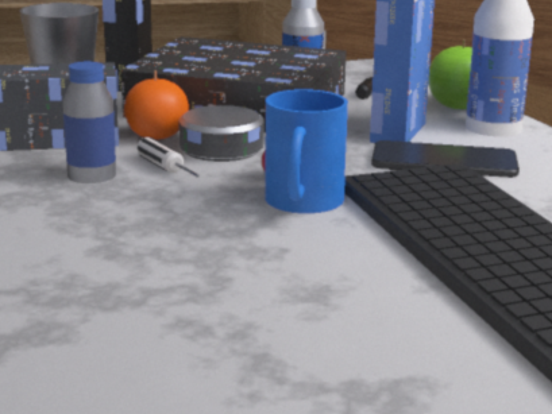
### The can seen at (220, 132) — depth? A rough figure will do. Answer in a sentence.
From where the picture was taken, the can seen at (220, 132) is about 38 in away.

### Quick one: depth of the phone seen at (444, 155)? A rough figure will do. Answer in a sentence.
Relative to the camera, the phone seen at (444, 155) sits at a depth of 39 in.

### For my depth test, please say which of the point at (126, 30) and the screwdriver seen at (162, 155) is the farther object. Answer in a sentence.
Comparing the screwdriver seen at (162, 155) and the point at (126, 30), the more distant object is the point at (126, 30).

### At what distance from the camera does the point at (280, 193) appear? A rough figure will do. Answer in a sentence.
In this image, the depth of the point at (280, 193) is roughly 34 in.

